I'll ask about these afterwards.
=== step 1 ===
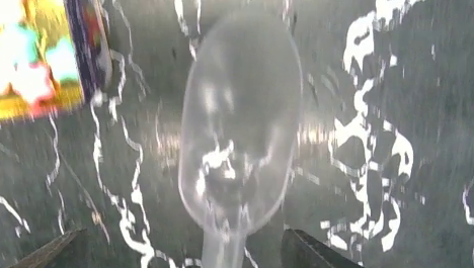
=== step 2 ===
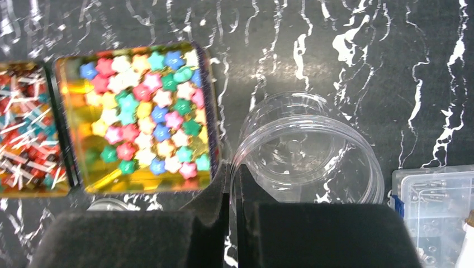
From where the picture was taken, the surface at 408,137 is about 11.9 in away.
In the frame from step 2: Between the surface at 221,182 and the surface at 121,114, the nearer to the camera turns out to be the surface at 221,182.
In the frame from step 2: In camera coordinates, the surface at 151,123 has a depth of 12.3 in.
